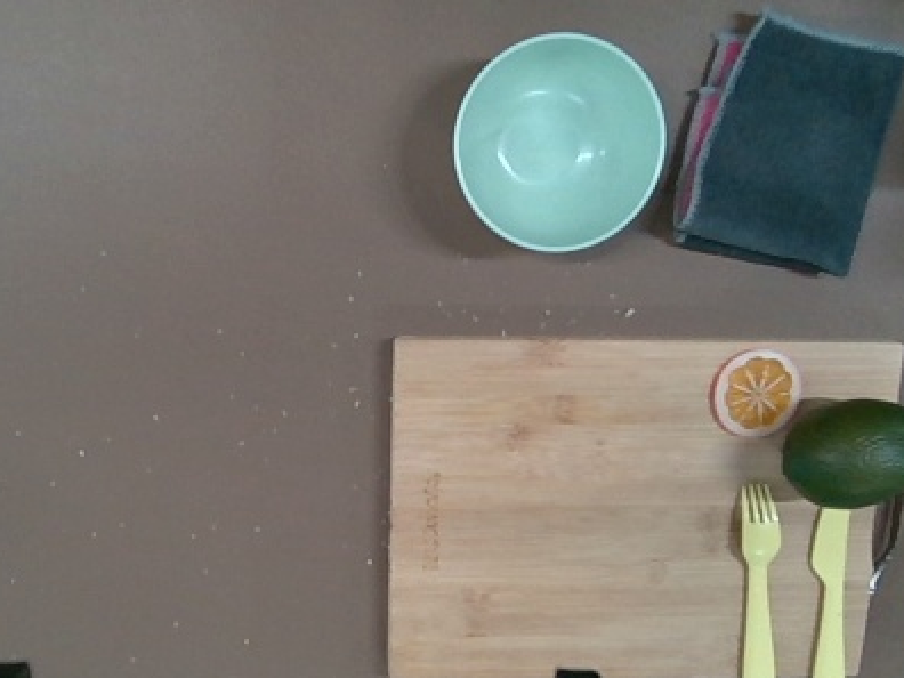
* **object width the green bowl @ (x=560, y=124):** 0.118m
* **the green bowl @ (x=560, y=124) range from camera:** 0.527m
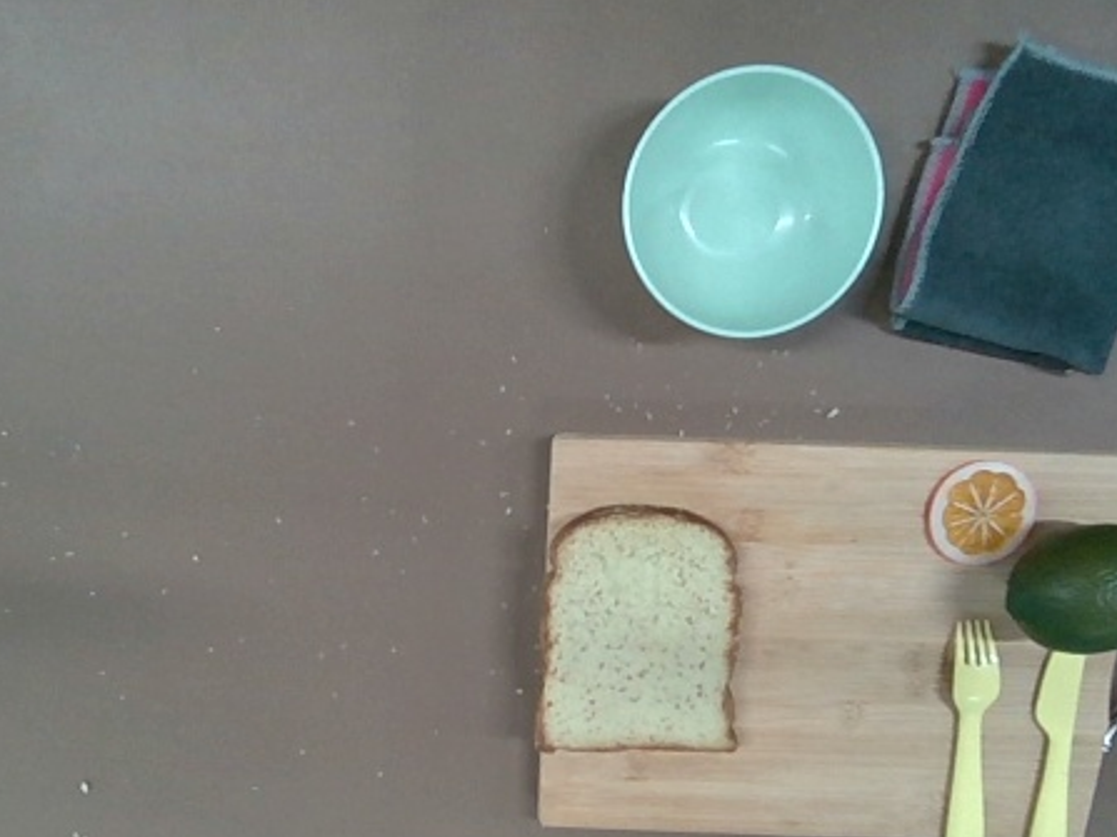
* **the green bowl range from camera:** 0.480m
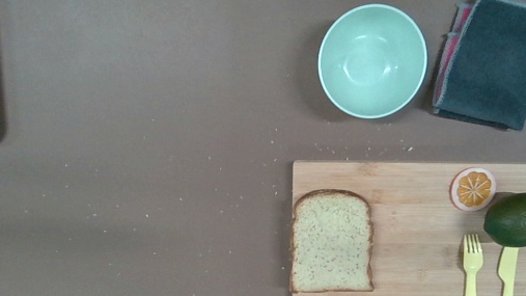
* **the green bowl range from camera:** 0.477m
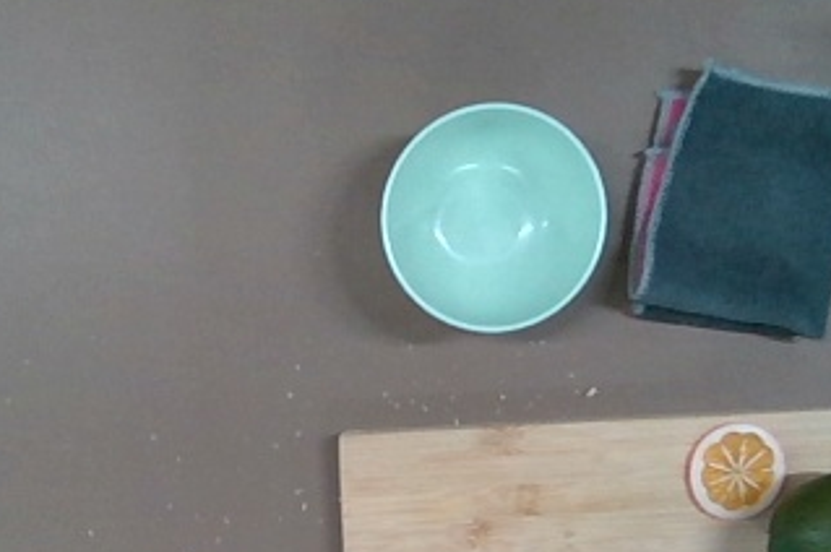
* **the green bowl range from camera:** 0.571m
